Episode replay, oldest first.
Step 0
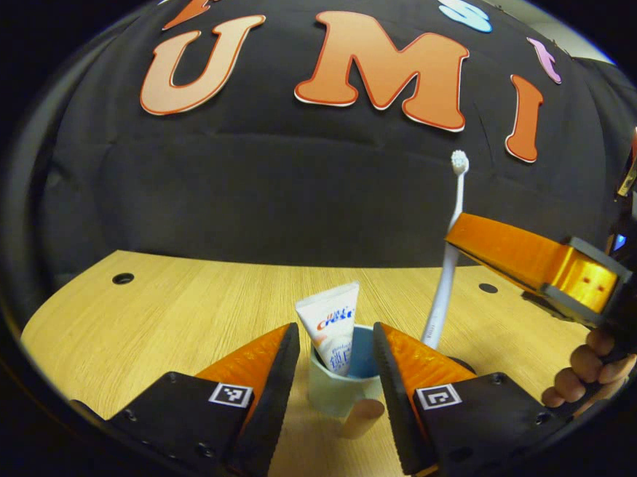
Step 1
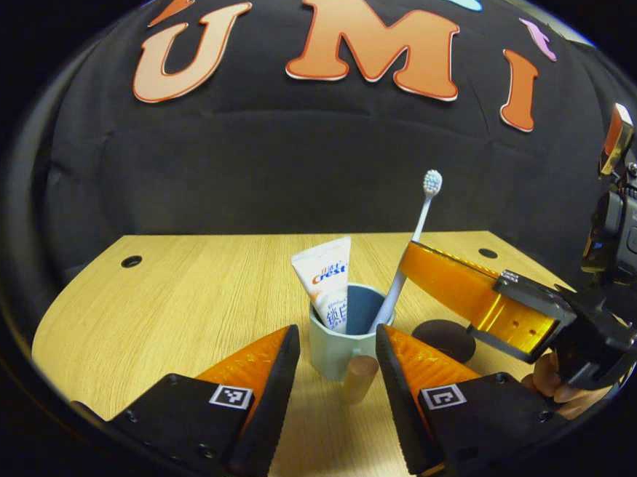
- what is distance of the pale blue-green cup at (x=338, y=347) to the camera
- 18.5 cm
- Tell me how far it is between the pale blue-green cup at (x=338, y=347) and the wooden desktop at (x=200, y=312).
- 25.7 cm
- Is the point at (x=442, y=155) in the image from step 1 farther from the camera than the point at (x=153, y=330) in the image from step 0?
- Yes
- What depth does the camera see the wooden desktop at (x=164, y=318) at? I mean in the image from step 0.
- 32.2 cm
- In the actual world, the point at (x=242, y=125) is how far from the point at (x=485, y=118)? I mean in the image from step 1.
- 57.7 cm
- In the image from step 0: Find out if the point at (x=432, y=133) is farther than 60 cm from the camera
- No
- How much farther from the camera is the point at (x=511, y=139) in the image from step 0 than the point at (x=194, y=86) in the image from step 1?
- 5.4 cm
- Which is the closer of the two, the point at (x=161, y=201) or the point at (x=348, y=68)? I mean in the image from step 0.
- The point at (x=348, y=68)
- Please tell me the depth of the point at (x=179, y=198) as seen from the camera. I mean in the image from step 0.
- 46.5 cm
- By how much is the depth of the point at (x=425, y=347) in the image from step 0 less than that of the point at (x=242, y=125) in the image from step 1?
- 31.2 cm
